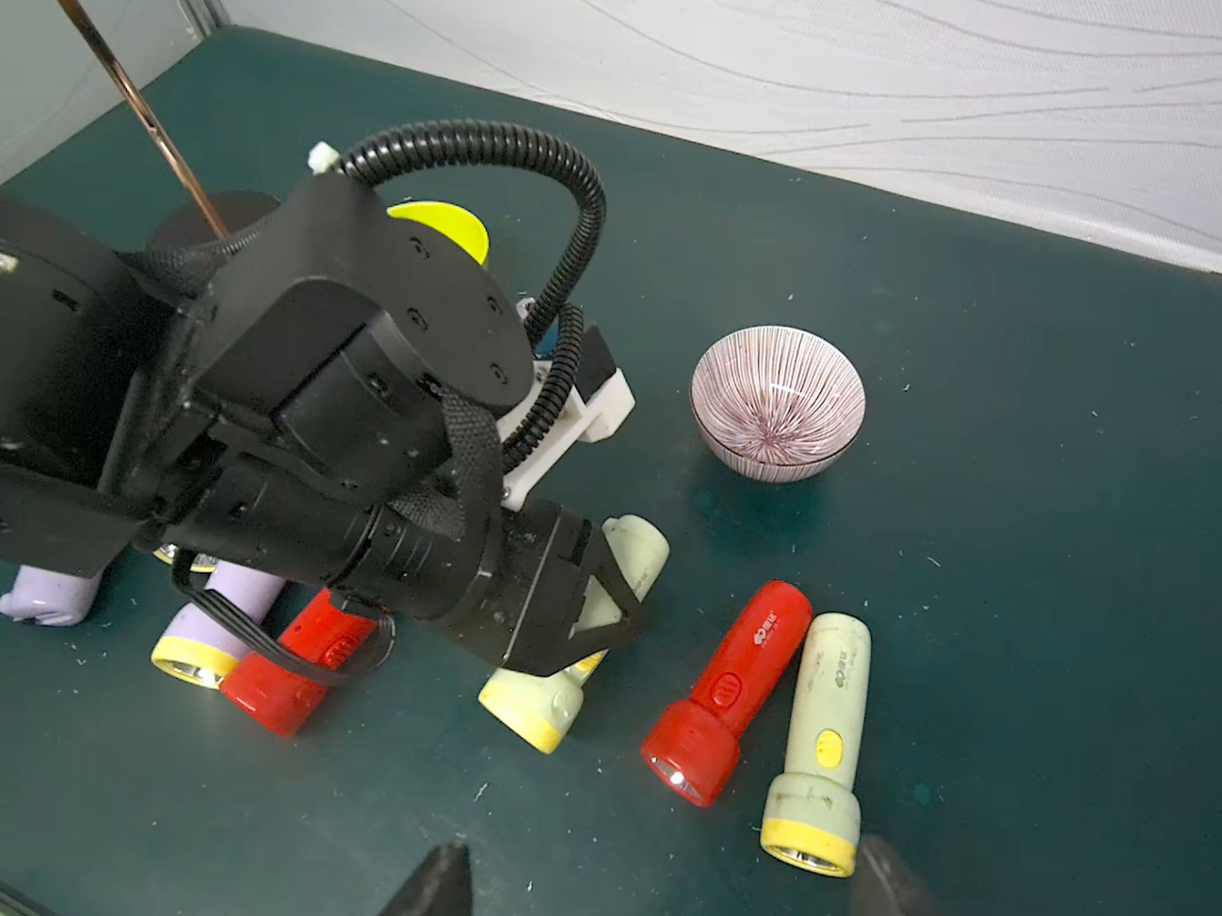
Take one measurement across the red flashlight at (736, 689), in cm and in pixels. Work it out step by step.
Physical size ≈ 12.3 cm
Edges: (669, 785), (803, 595)
Apparent size = √((803 - 669)² + (785 - 595)²) = 232 px
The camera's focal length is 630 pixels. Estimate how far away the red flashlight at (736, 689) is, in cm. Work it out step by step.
Depth = focal length · physical size / apparent size = 630 · 12.3 / 232 = 33.4 cm
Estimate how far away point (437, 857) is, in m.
0.096
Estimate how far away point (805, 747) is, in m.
0.321
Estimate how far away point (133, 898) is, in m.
0.319
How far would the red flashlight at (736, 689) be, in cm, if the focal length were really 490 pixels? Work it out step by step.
Depth = focal length · physical size / apparent size = 490 · 12.3 / 232 = 26.0 cm
